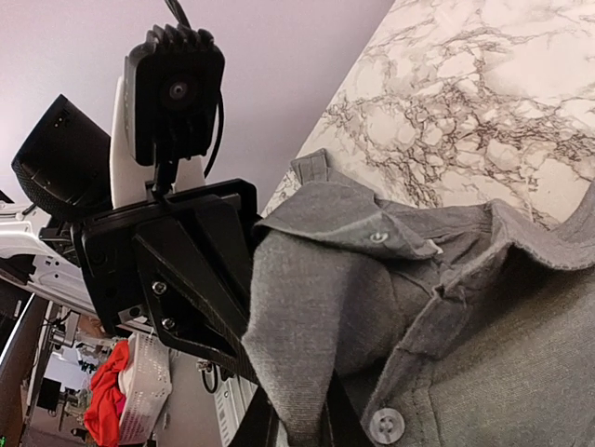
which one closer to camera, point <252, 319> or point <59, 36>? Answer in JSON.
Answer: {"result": "point <252, 319>"}
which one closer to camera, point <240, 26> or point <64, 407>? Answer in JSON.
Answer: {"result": "point <240, 26>"}
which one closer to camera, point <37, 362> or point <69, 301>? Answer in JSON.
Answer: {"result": "point <69, 301>"}
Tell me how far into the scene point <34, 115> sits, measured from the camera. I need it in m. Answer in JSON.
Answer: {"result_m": 0.477}
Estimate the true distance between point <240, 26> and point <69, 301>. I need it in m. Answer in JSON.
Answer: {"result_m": 0.569}
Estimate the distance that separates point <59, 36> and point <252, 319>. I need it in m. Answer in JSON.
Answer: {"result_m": 0.662}
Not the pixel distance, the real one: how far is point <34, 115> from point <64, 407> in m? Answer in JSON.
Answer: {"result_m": 3.172}
